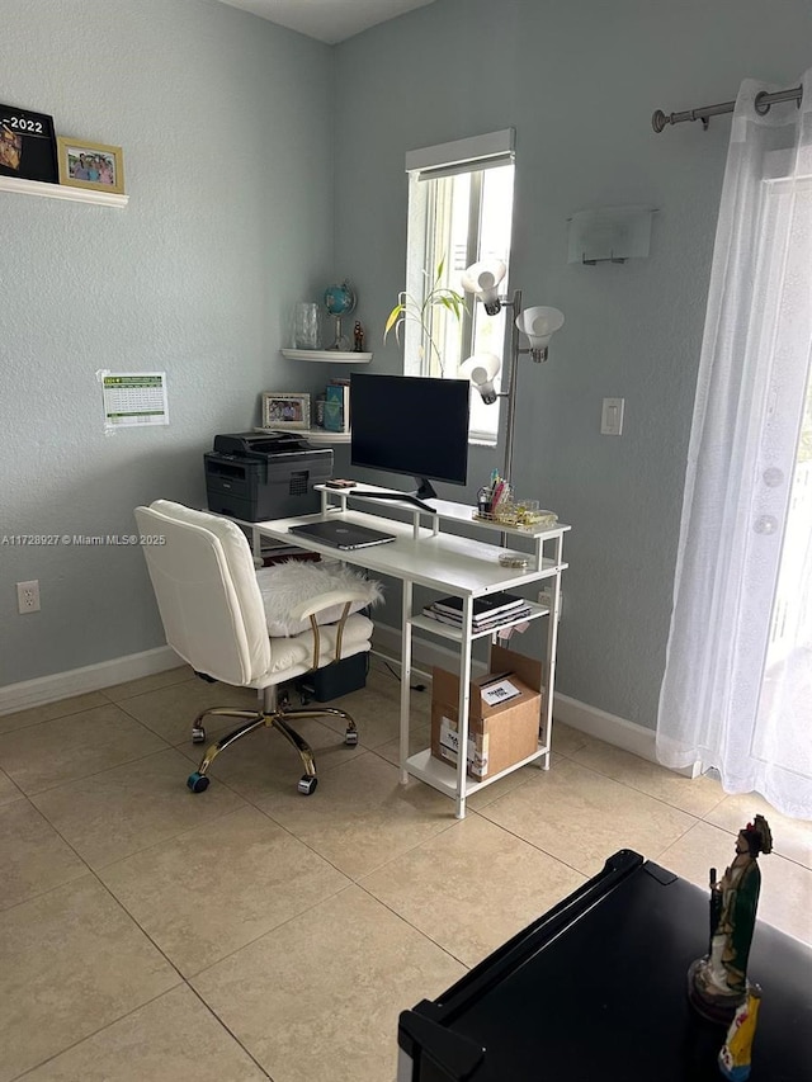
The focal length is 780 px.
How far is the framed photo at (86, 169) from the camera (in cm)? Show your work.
Edges: (57, 160), (123, 171)
Real size ≈ 24.2 cm
Apparent size = √((123 − 57)² + (171 − 160)²) = 67 px
Distance = focal length × real size ÷ apparent size = 780 × 24.2 ÷ 67 = 281.7 cm
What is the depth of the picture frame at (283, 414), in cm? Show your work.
Edges: (261, 411), (310, 411)
Real size ≈ 22.3 cm
Apparent size = 310 − 261 = 49 px
Distance = focal length × real size ÷ apparent size = 780 × 22.3 ÷ 49 = 355.0 cm
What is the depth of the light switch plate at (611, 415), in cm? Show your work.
Edges: (613, 398), (611, 436)
Real size ≈ 13.2 cm
Apparent size = √((613 − 611)² + (436 − 398)²) = 38 px
Distance = focal length × real size ÷ apparent size = 780 × 13.2 ÷ 38 = 270.9 cm
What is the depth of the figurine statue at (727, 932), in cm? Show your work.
Edges: (756, 815), (717, 1022)
Real size ≈ 30.2 cm
Apparent size = √((756 − 717)² + (1022 − 815)²) = 211 px
Distance = focal length × real size ÷ apparent size = 780 × 30.2 ÷ 211 = 111.6 cm
